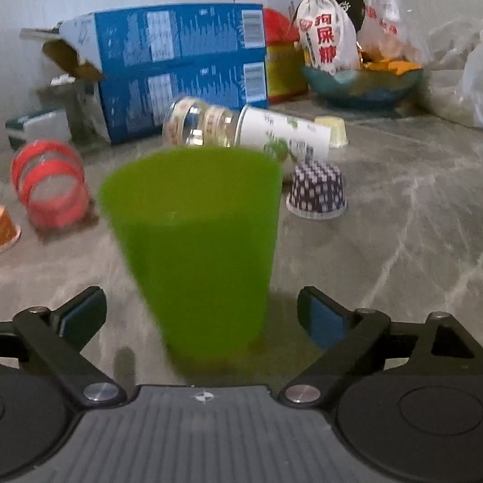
- the green plastic cup at (220, 224) how wide
- About 5.7cm.
- Okay, and how long is the green plastic cup at (220, 224)?
- About 9.5cm.
